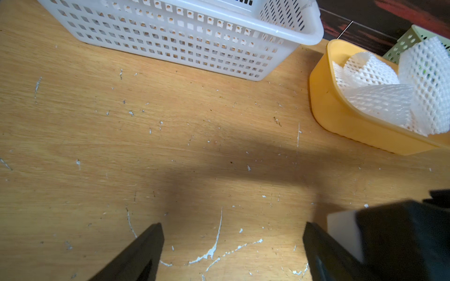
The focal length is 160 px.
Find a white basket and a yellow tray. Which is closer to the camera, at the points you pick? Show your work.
White basket: at (232, 37), depth ≈ 18.7 cm
Yellow tray: at (338, 116), depth ≈ 24.2 cm
Depths: 18.7 < 24.2
Closer: white basket
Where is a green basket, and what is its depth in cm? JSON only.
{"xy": [416, 34], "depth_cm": 35.4}
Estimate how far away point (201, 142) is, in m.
0.21
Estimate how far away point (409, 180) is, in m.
0.29
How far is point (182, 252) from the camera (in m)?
0.16
